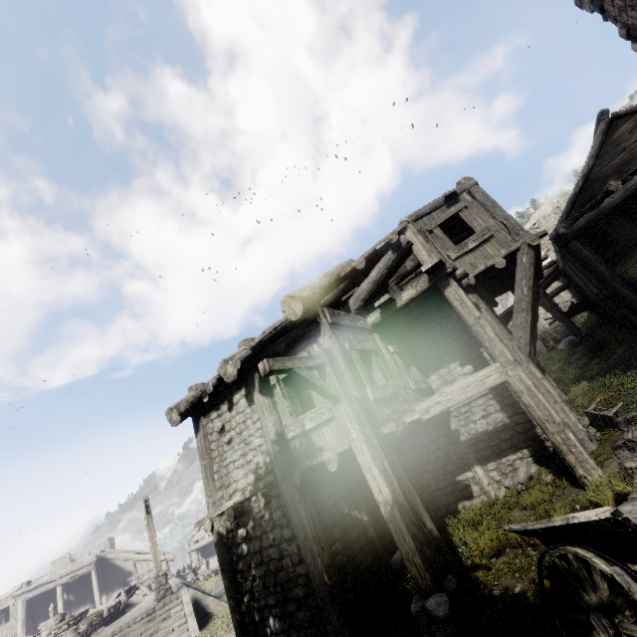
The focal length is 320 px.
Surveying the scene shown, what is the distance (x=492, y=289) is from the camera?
39.9ft

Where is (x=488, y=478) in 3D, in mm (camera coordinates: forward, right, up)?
(8828, 4704, -4428)

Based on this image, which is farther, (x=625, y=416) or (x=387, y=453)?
(x=625, y=416)

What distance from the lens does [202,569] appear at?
84.1ft

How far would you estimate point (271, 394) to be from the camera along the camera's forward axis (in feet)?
25.2

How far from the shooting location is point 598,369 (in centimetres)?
1463

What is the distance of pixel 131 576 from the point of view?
28.7m

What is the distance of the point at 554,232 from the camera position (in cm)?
1374

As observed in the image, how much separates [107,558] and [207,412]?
104 ft

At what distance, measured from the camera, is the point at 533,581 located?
4613 millimetres

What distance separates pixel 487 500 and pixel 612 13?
13.4 m

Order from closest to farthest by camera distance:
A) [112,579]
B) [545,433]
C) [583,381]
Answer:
[545,433]
[583,381]
[112,579]

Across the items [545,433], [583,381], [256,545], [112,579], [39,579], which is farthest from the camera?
[112,579]

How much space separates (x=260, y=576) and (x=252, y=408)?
355 centimetres

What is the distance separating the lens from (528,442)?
8.45 metres

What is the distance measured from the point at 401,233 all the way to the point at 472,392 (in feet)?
14.9

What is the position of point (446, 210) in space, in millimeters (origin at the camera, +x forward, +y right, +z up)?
(10547, 4235, 3576)

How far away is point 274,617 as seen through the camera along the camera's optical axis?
6559mm

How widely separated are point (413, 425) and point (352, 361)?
2.05 meters

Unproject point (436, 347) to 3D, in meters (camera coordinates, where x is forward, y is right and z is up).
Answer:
(10.12, 3.75, -0.93)

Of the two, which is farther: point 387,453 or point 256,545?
point 256,545

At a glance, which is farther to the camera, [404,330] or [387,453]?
[404,330]

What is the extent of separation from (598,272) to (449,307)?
24.7 feet
